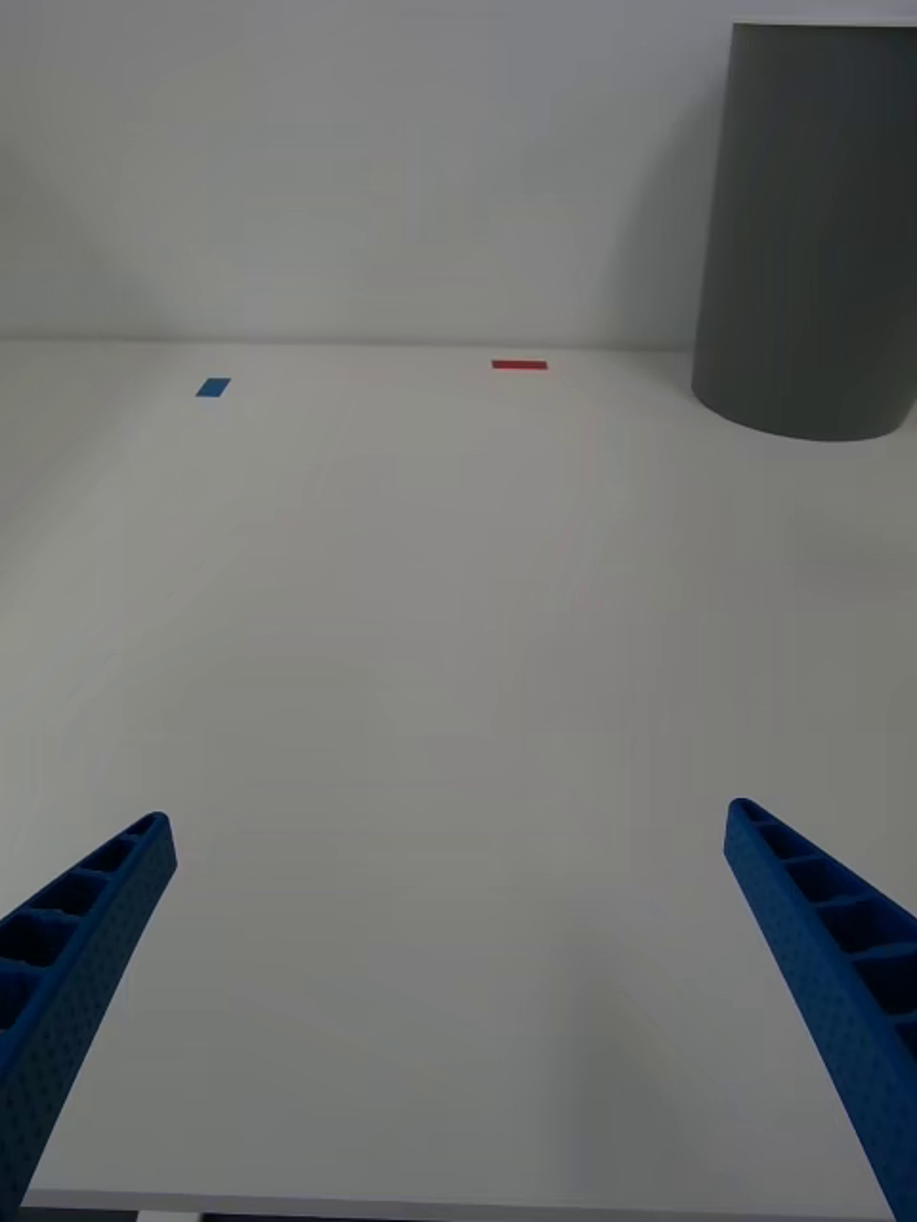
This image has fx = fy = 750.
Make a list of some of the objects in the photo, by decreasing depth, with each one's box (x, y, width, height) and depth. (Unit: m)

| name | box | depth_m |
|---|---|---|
| blue tape piece | [197, 378, 34, 19] | 0.578 |
| dark gray cylindrical bin | [693, 23, 224, 418] | 0.470 |

